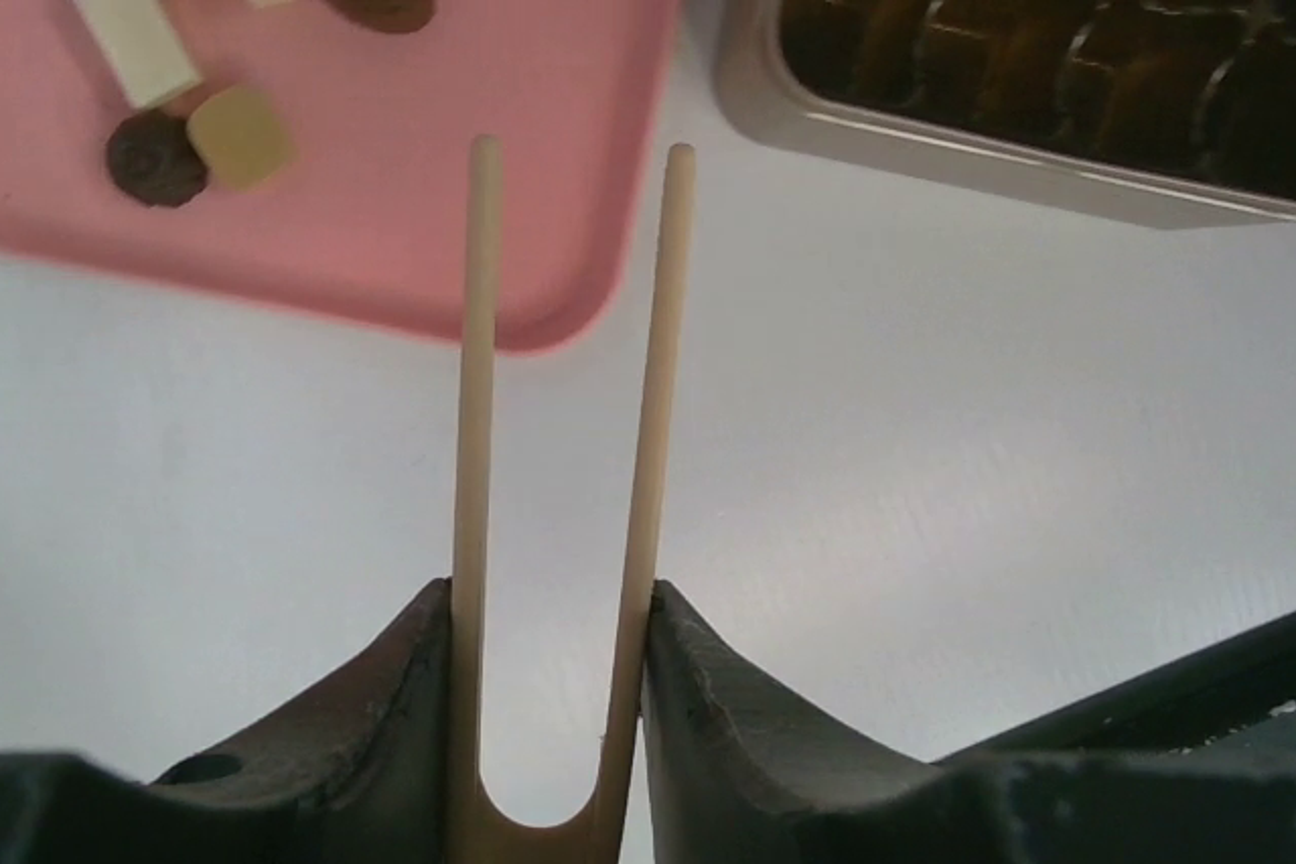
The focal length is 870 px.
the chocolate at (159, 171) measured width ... 2.5 cm
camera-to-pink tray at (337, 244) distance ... 28.2 cm
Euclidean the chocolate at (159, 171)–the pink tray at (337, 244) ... 5.5 cm
